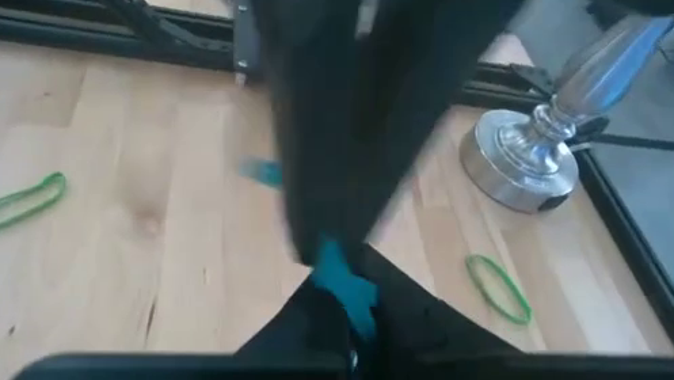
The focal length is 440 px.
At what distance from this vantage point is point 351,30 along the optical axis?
0.236 feet

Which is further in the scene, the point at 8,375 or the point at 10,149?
the point at 10,149

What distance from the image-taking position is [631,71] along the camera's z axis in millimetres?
407

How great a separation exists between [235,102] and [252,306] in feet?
0.751

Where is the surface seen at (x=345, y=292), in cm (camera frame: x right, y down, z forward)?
(0.1, 1.9, 8.1)

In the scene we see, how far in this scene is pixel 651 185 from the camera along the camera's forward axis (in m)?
2.146

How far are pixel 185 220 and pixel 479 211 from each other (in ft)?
0.978

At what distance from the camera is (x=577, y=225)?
0.507m

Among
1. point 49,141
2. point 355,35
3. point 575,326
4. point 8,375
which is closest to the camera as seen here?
point 355,35

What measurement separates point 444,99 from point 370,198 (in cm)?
2.1

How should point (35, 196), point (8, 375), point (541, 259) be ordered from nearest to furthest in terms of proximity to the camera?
point (8, 375)
point (35, 196)
point (541, 259)

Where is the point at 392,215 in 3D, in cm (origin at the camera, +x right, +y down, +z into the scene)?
(5.3, 2.5, 43.8)

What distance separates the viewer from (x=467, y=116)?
0.573 m

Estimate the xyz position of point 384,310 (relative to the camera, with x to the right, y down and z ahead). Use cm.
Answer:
(0.8, 2.0, 7.5)

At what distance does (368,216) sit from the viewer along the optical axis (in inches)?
3.24

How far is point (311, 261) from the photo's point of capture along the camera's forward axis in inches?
3.27

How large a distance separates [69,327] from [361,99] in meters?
0.302

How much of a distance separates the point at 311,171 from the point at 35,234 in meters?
0.332

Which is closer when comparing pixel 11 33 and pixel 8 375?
pixel 8 375

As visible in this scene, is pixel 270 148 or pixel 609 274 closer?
pixel 270 148

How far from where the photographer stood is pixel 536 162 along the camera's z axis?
19.03 inches

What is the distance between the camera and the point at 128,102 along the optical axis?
424 mm

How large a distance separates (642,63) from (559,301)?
22.4cm
